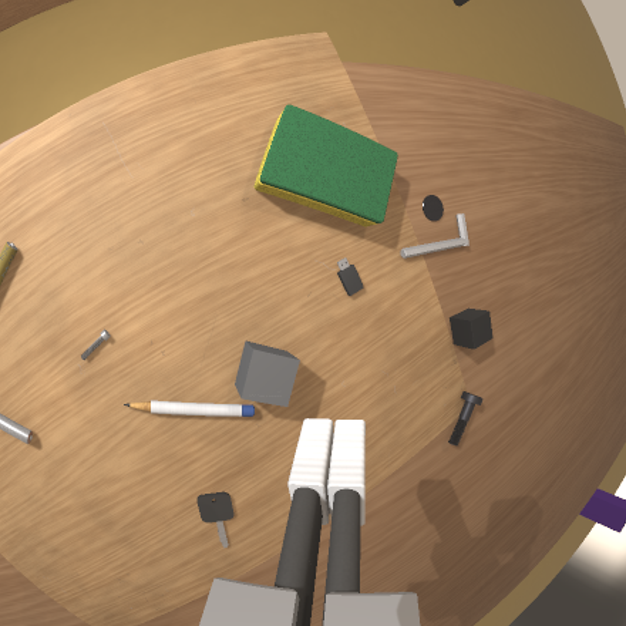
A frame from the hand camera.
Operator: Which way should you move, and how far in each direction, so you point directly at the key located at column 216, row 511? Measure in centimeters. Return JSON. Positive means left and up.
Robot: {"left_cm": 10.4, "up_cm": -13.6}
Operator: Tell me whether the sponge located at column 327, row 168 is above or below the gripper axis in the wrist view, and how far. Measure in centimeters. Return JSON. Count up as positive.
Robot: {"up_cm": 10.0}
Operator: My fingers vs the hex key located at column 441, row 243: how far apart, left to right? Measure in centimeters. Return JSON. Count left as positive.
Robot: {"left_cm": -7.8}
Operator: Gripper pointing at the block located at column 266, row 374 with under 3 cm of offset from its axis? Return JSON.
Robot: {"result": false}
